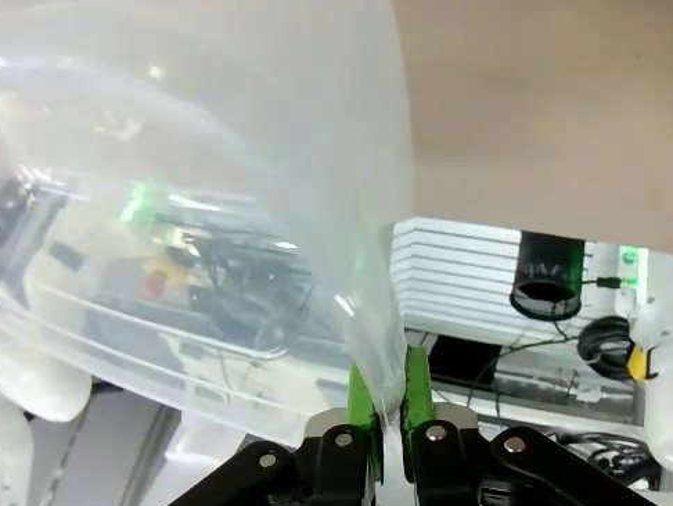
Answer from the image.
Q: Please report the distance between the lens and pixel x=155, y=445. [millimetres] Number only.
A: 2951
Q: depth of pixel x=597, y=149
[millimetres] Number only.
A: 280
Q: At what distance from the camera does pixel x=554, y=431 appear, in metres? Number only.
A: 0.778
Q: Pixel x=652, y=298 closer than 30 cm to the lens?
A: No
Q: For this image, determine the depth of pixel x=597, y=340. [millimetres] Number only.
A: 685
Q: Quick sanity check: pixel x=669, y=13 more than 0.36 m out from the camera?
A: No
